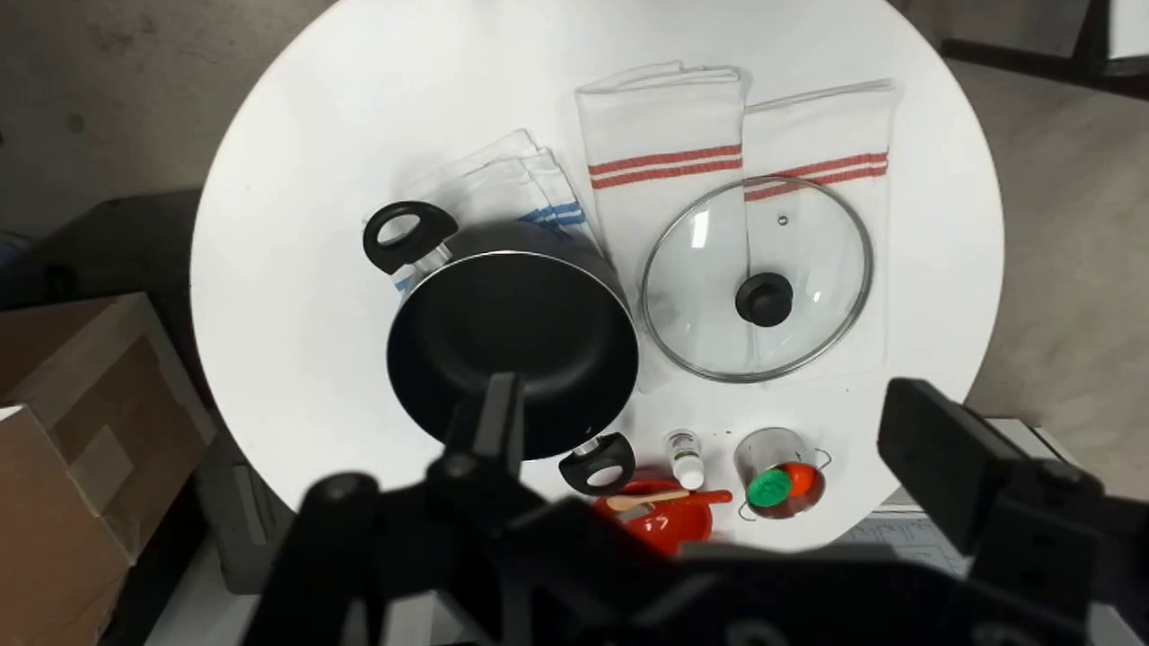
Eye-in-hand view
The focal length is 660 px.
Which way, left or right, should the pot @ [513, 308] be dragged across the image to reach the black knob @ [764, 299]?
Right.
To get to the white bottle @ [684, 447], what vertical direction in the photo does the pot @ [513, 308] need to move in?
Down.
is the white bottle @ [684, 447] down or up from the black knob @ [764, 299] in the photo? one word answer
Down.
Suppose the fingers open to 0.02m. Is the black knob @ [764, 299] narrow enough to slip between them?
No.
